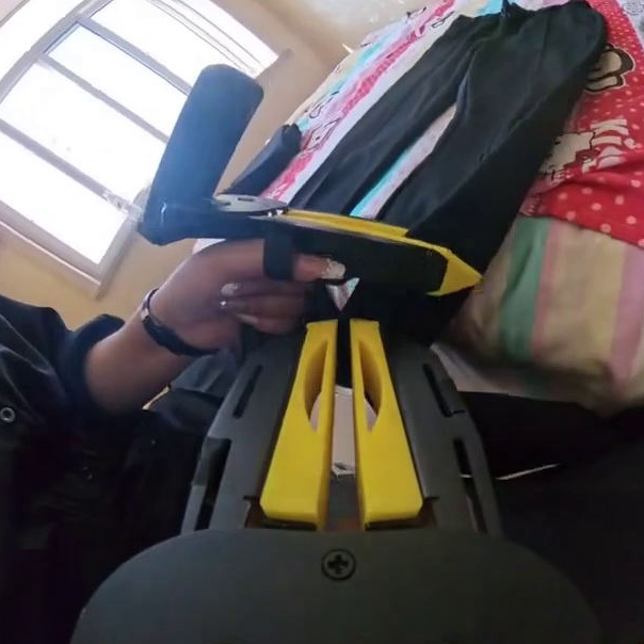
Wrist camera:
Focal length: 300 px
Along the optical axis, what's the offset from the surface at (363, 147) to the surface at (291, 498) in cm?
-40 centimetres
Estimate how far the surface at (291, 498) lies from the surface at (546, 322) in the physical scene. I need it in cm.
19 centimetres
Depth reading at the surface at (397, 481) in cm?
6 centimetres
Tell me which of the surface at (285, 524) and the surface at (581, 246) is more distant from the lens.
the surface at (581, 246)
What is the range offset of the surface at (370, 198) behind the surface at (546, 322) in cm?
18 centimetres
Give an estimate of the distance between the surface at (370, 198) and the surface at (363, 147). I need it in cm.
18 centimetres
